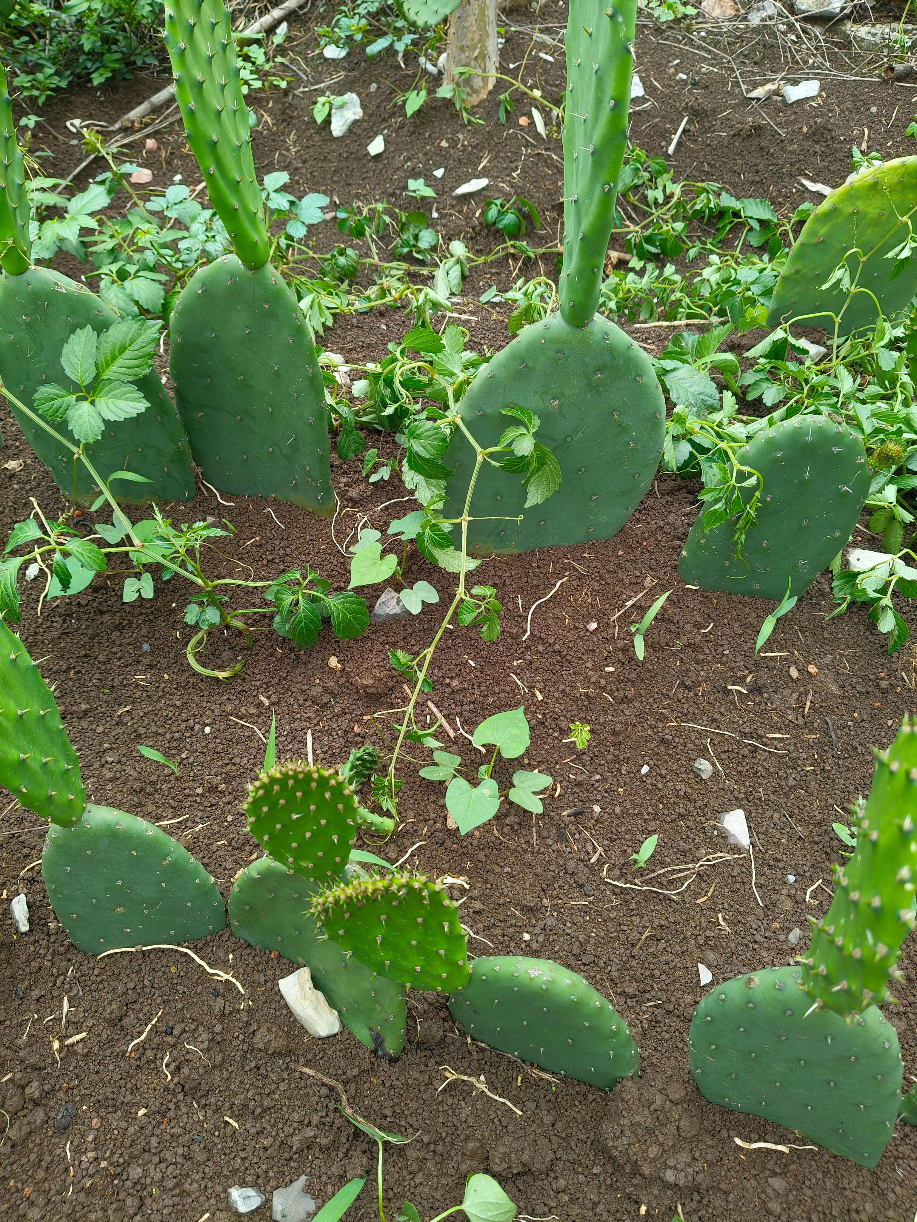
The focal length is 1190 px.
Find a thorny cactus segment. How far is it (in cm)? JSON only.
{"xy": [249, 386], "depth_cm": 89.2}
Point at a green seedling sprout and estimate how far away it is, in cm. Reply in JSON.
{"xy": [775, 616], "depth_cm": 90.3}
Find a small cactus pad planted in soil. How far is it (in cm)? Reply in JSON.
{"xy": [575, 428], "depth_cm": 85.2}
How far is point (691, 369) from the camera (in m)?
0.931
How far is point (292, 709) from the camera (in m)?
0.876
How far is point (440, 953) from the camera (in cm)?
65.7
